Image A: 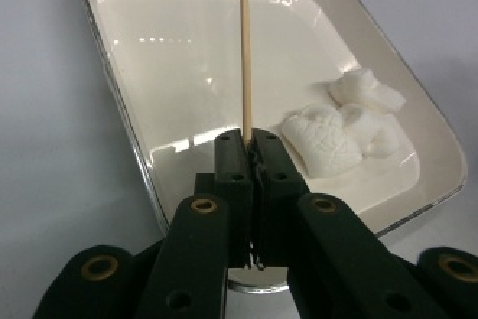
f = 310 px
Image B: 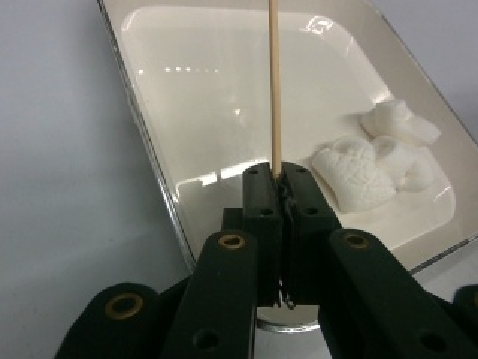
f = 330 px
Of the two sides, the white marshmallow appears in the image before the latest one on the right.
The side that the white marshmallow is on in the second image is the right.
